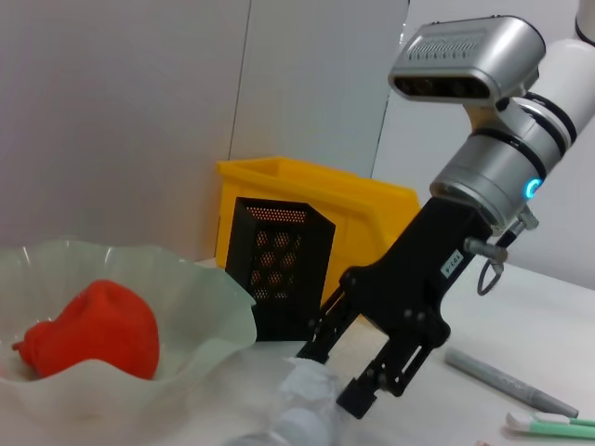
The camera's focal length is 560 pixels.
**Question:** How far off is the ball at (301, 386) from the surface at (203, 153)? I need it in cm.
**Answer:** ~33.8 centimeters

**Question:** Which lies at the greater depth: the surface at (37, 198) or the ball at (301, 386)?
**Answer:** The farther one is the surface at (37, 198).

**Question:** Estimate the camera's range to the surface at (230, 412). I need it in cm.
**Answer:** Roughly 38.8 centimeters.

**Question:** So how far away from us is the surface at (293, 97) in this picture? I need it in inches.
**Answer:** Around 28.5 inches.

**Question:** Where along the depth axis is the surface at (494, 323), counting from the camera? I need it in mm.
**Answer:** 625 millimeters.

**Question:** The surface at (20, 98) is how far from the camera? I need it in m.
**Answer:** The surface at (20, 98) sits about 0.422 meters away.

